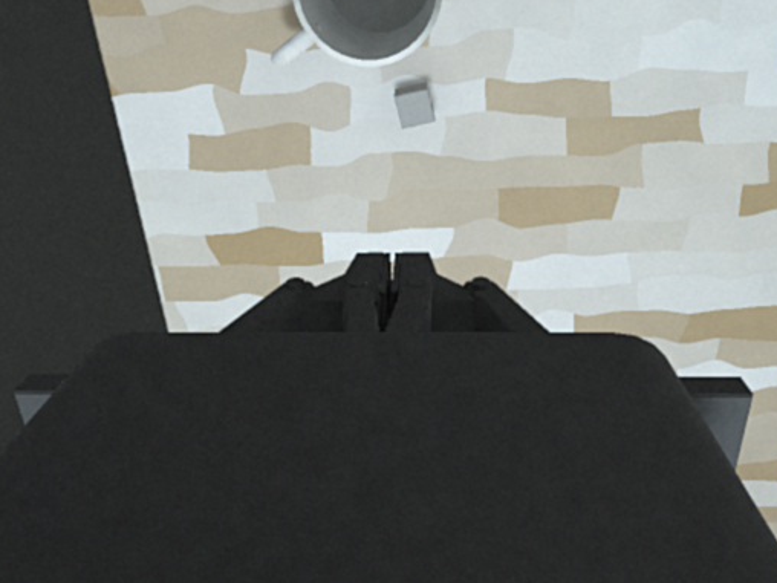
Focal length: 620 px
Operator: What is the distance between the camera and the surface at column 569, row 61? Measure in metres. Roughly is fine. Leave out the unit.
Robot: 0.43
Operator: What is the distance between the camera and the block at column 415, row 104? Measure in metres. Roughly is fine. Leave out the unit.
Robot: 0.42
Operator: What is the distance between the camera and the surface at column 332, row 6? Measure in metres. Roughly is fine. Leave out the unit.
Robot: 0.40
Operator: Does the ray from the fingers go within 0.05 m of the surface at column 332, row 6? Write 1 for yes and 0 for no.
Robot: 0
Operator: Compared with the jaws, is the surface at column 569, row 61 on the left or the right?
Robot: right
